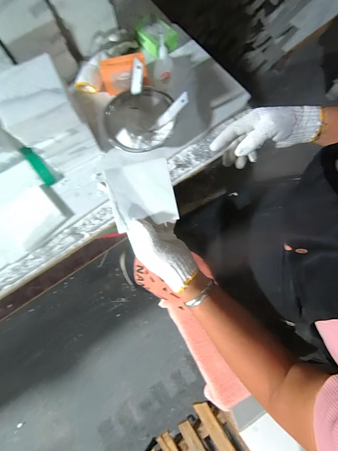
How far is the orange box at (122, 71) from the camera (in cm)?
44.1
